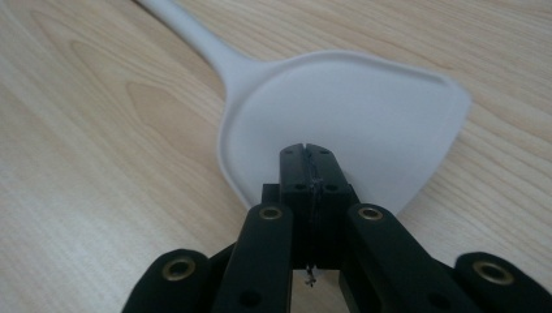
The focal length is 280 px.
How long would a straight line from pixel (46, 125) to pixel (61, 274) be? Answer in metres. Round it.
0.08 metres
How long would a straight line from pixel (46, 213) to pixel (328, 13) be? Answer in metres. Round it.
0.20 metres
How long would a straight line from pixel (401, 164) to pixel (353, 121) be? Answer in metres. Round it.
0.03 metres
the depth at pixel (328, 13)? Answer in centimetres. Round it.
20 centimetres
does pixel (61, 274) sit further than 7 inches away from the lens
no
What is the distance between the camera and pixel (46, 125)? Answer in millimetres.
155 millimetres
